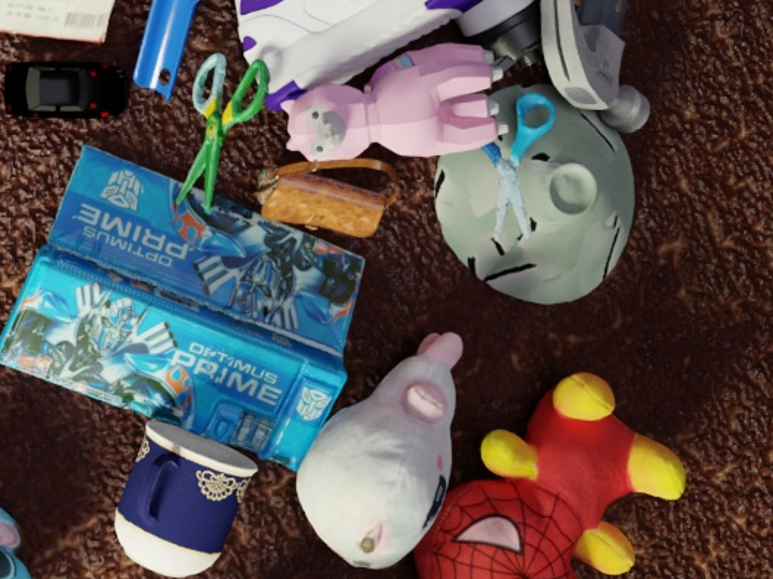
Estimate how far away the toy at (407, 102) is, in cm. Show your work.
Edge pixels: (287, 106), (488, 98)
True size ≈ 14.6 cm
Apparent size = √((488 − 287)² + (106 − 98)²) = 201 px
Focal length ≈ 1350 px
Depth = focal length × true size / apparent size = 1350 × 14.6 / 201 = 98.1 cm
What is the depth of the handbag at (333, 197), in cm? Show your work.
Edge pixels: (256, 192), (398, 192)
True size ≈ 9.9 cm
Apparent size = 398 − 256 = 142 px
Depth = focal length × true size / apparent size = 1350 × 9.9 / 142 = 94.1 cm
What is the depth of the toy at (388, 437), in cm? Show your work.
Edge pixels: (462, 340), (317, 534)
True size ≈ 17.6 cm
Apparent size = √((462 − 317)² + (534 − 340)²) = 242 px
Depth = focal length × true size / apparent size = 1350 × 17.6 / 242 = 98.2 cm
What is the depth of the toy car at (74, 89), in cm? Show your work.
Edge pixels: (4, 88), (128, 91)
True size ≈ 9.1 cm
Apparent size = √((128 − 4)² + (91 − 88)²) = 124 px
Depth = focal length × true size / apparent size = 1350 × 9.1 / 124 = 99.1 cm
